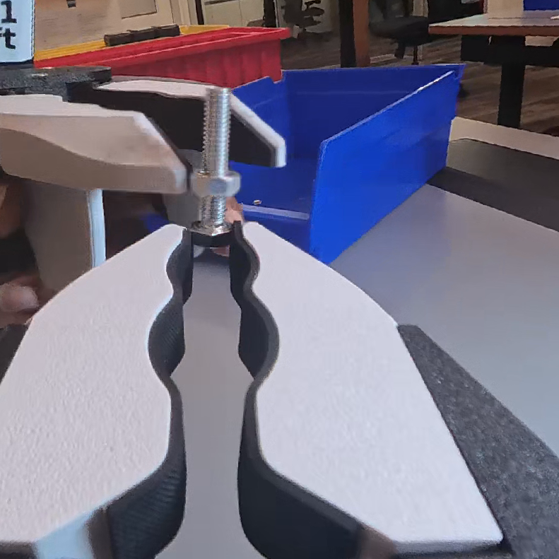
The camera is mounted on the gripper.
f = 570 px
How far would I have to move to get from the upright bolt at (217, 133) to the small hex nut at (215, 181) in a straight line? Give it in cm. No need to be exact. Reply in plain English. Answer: The actual distance between the upright bolt at (217, 133) and the small hex nut at (215, 181) is close to 1 centimeter.
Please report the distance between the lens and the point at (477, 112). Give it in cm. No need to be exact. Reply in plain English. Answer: Looking through the camera, the point at (477, 112) is about 384 centimeters away.
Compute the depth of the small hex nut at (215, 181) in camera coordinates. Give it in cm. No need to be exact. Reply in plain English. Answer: The small hex nut at (215, 181) has a depth from the camera of 12 centimeters.
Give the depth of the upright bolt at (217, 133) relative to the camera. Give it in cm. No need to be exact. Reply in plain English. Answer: The distance between the lens and the upright bolt at (217, 133) is 12 centimeters.
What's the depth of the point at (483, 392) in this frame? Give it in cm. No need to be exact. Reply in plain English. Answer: Looking through the camera, the point at (483, 392) is about 9 centimeters away.
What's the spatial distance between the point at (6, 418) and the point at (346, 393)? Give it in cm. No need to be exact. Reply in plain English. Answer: The real-world distance between the point at (6, 418) and the point at (346, 393) is approximately 5 centimeters.
